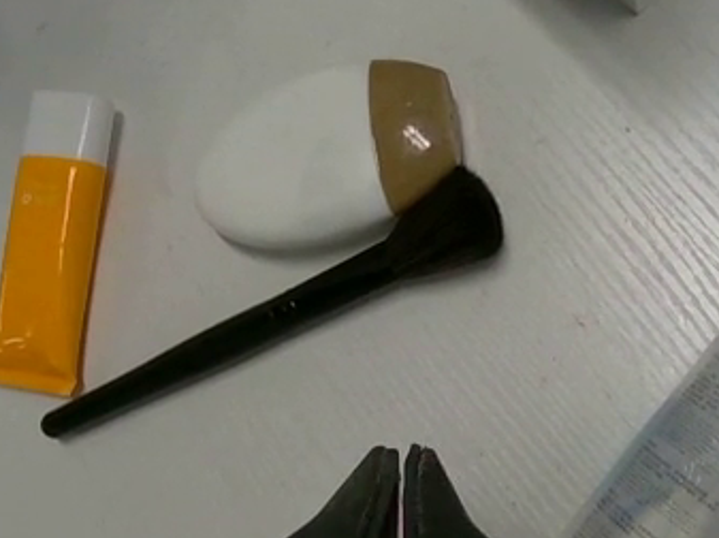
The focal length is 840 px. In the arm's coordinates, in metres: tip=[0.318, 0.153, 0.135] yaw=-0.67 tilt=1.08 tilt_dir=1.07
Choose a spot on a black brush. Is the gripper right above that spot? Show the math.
Black brush: at (449, 229)
Spot straight below the gripper: (534, 490)
Error right in the image ≈ -0.023 m
Error up in the image ≈ 0.082 m
Image right, in the arm's axes = (cos(yaw), sin(yaw)) = (cos(-0.67), sin(-0.67)) = (0.784, -0.621)
Image up, in the arm's axes = (-sin(yaw), cos(yaw)) = (0.621, 0.784)
Move = error right × image right + error up × image up = -0.023 × (0.784, -0.621) + 0.082 × (0.621, 0.784) = (0.033, 0.079) m
Goal = tip + move = (0.318, 0.153) + (0.033, 0.079) = (0.351, 0.232) m
Length of the move = √(0.033² + 0.079²) = 0.086 m
Lined up (within 0.02 m)? 0.086 ≥ 0.02, so no
